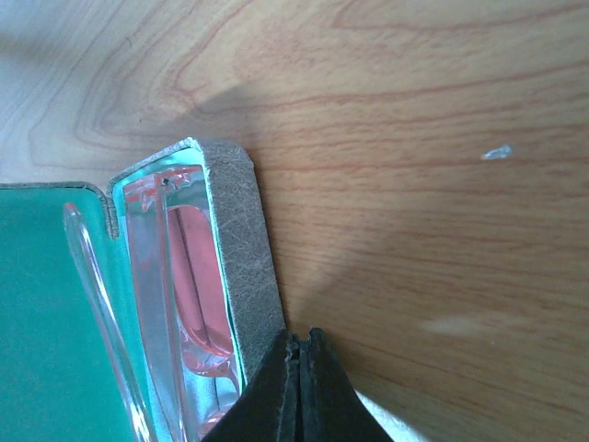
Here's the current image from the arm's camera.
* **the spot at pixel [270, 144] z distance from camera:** 3.8 in
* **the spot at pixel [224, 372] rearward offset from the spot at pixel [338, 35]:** 1.2 in
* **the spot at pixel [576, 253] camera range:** 2.2 in
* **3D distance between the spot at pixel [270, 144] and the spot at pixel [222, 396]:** 3.1 in
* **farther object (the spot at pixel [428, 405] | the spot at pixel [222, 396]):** The spot at pixel [222, 396]
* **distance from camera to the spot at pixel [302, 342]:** 3.6 in
